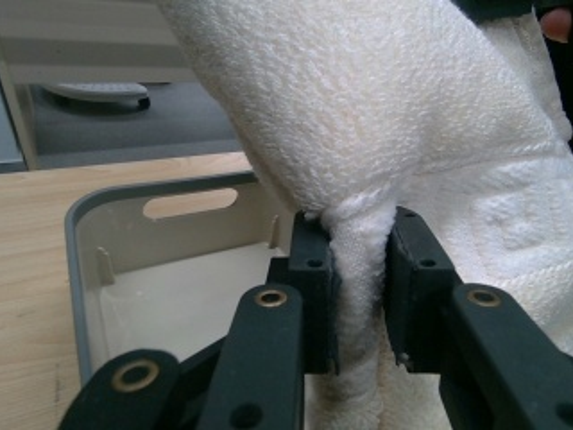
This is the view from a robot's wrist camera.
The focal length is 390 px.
> What's the spatial distance between the surface at 355,79 and the surface at 450,97? I need it in millimeters. Answer in JSON.
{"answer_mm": 30}
> Compute the depth of the surface at 351,189 in camera coordinates. I need it in millimeters. Answer in JSON.
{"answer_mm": 86}
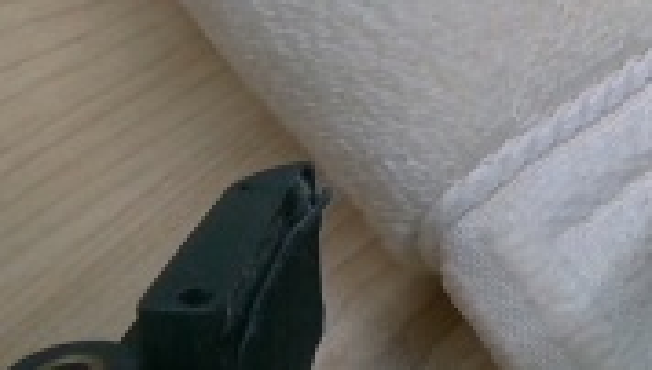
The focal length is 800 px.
> What's the spatial distance between the surface at 243,53 and the surface at 514,338? I need it in millimeters. Answer in JSON.
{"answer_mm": 59}
> Compute the depth of the surface at 243,53 in camera coordinates. I need it in millimeters. Answer in JSON.
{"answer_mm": 120}
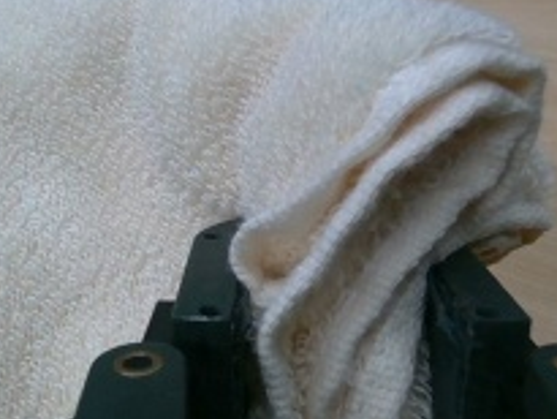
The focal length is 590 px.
> What's the spatial distance between the surface at 104,287 and the surface at 381,227? I need it in millimeters. Answer in JSON.
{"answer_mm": 46}
> Compute the depth of the surface at 150,281 in camera coordinates. I need it in millimeters. Answer in JSON.
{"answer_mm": 94}
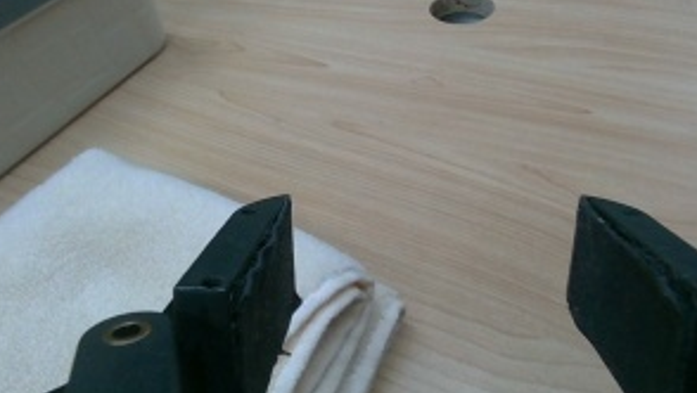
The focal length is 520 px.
> What's the spatial distance between the surface at 411,256 and the surface at 413,233? I need it in millimeters. Answer in JSON.
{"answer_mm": 14}
> Compute the depth of the surface at 484,171 in camera coordinates. I need it in millimeters. Answer in JSON.
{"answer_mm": 270}
